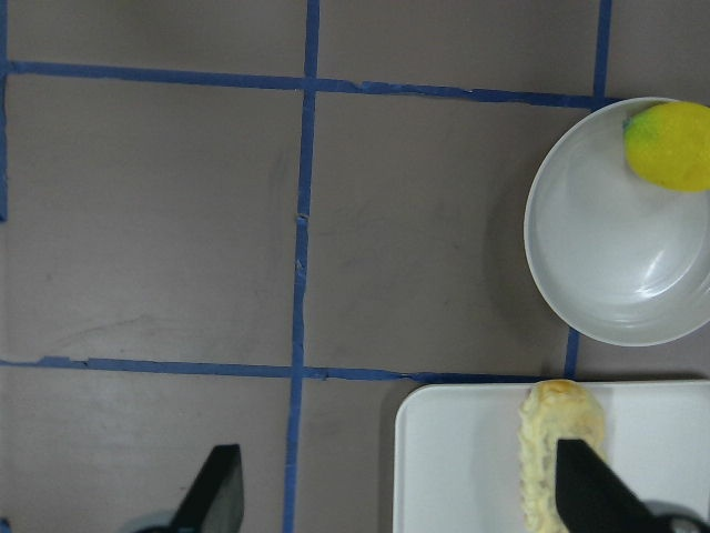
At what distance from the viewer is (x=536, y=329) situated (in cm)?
44.9

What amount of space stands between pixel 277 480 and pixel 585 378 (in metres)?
0.285

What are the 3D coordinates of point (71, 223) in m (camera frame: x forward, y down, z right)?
(0.419, -0.035, -0.232)

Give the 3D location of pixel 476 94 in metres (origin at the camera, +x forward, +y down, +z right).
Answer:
(0.422, -0.140, 0.097)

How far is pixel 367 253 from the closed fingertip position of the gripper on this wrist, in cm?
28.2

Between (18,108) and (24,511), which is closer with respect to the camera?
(18,108)

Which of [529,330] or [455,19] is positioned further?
[529,330]

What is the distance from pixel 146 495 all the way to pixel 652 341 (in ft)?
1.478

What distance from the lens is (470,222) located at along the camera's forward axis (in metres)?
0.434

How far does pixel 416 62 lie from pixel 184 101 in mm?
189

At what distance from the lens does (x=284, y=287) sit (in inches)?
17.07

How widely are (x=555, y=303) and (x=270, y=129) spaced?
272 millimetres

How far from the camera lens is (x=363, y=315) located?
44.0 cm

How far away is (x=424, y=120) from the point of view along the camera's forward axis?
423 millimetres

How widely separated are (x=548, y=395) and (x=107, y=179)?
39.7cm

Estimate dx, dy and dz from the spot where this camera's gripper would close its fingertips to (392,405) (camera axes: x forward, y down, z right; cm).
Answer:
(29.0, 6.4, 1.9)

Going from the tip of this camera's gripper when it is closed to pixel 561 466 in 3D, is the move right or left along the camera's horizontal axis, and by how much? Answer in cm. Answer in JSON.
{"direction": "right", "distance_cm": 4.4}

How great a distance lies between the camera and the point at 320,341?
44.0cm

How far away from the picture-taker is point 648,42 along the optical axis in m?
0.423

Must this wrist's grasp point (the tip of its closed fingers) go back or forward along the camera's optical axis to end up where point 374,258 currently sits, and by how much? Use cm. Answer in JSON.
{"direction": "forward", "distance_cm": 27.4}

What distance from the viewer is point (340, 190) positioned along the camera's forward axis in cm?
42.6

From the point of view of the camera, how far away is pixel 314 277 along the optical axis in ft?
1.423

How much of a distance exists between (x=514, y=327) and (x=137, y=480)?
35.2 centimetres

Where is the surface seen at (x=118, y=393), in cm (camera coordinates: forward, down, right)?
(43.6, 10.7, -20.2)
